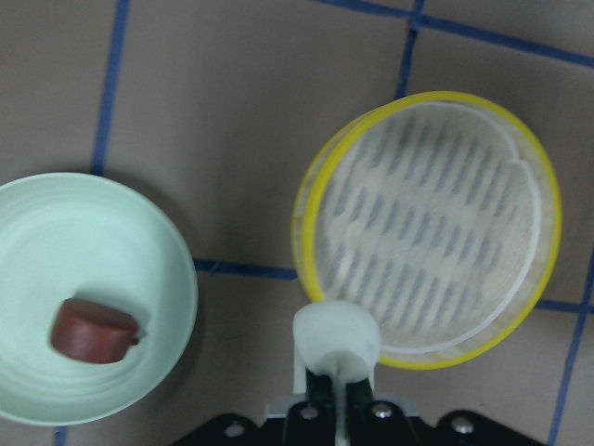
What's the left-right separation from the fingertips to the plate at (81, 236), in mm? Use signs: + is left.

181

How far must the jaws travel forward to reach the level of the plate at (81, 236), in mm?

173

